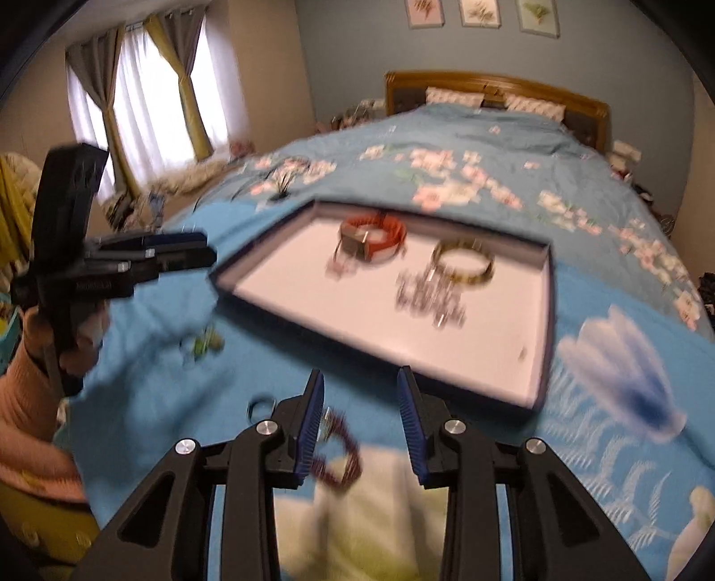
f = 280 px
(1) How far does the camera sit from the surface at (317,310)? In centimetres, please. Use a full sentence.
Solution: The surface at (317,310) appears at a camera distance of 23.8 centimeters.
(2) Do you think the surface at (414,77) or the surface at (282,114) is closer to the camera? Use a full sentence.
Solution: Looking at the surface at (414,77) and the surface at (282,114), the camera sits closer to the surface at (414,77).
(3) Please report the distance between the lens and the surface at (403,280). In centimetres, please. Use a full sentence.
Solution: The picture puts the surface at (403,280) at a depth of 25.0 centimeters.
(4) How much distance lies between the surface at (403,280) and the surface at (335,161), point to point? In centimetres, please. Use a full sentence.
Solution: distance from the surface at (403,280) to the surface at (335,161) is roughly 87.2 centimeters
